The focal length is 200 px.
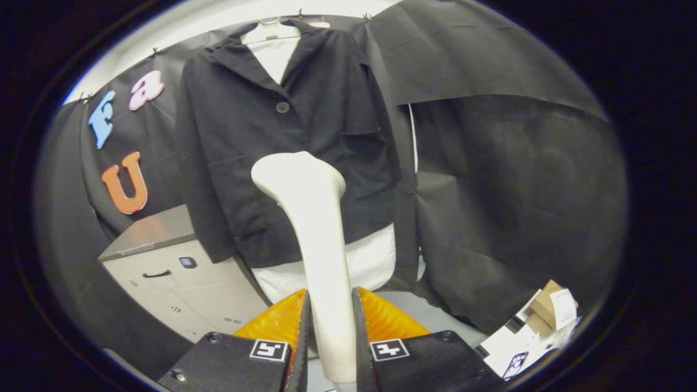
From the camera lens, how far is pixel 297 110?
322 millimetres

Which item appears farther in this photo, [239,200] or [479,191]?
[479,191]

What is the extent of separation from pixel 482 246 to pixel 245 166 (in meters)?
0.97

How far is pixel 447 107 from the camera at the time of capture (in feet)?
2.17

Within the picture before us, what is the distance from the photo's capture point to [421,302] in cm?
115.0

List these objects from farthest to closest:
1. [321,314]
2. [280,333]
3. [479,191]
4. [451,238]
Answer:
1. [451,238]
2. [479,191]
3. [321,314]
4. [280,333]

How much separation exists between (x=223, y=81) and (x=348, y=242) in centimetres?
44.4

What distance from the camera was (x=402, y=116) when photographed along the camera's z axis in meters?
0.87

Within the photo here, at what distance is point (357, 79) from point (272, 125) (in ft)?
0.71

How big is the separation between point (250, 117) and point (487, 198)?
84.3cm

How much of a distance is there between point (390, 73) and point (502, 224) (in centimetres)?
90.7

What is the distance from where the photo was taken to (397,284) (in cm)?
126.7

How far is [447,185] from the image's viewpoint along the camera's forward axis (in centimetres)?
85.1

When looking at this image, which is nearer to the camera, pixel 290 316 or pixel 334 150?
pixel 290 316

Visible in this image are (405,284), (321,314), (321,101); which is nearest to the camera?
(321,314)

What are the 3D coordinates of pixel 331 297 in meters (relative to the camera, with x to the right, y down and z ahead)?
(-0.010, 0.070, 0.106)

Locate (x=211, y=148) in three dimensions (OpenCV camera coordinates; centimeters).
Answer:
(-22.7, -9.7, 26.9)

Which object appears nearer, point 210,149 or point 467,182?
point 210,149

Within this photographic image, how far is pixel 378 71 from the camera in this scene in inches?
32.18

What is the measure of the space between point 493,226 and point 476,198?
159 mm

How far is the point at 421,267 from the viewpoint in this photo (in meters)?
1.21

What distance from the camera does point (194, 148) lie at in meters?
0.26

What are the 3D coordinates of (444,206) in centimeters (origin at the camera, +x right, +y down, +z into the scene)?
(47.2, 5.0, 89.8)
